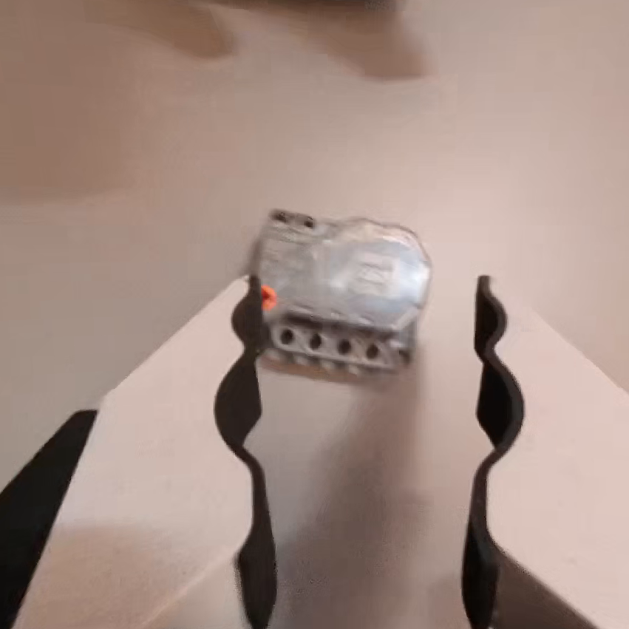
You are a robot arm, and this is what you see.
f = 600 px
Checking: how far is the spot at pixel (429, 238) from my camera right now? A rough figure will do. Say it as you would aloud.
=> Nineteen centimetres
The spot at pixel (33, 573) is it farther from camera than the spot at pixel (457, 169)? True or false?
=> False
How much further from the lens than the spot at pixel (164, 350) is the spot at pixel (233, 143)? A rough figure will do. Say it as you would aloud.
=> Eight centimetres
